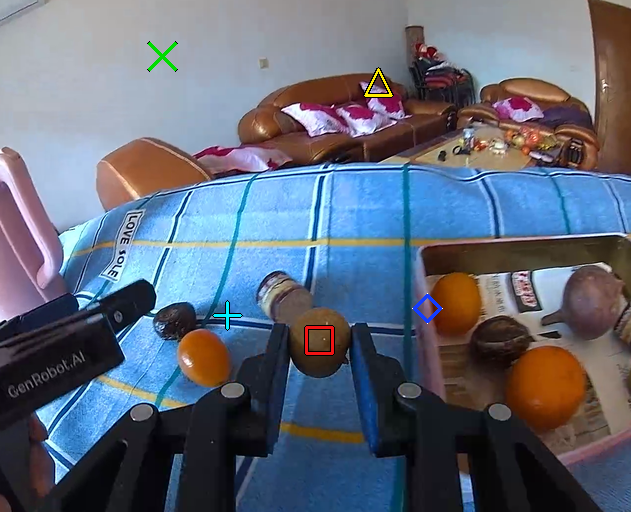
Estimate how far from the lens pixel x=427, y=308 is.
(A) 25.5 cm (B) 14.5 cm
B
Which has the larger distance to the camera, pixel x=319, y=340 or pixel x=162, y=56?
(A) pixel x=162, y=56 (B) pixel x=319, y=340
A
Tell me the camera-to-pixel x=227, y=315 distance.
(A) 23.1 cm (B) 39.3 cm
A
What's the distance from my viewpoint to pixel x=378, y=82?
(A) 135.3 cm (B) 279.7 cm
B
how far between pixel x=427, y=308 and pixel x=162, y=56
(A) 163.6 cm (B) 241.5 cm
B
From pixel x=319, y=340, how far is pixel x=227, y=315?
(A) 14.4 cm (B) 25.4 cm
A
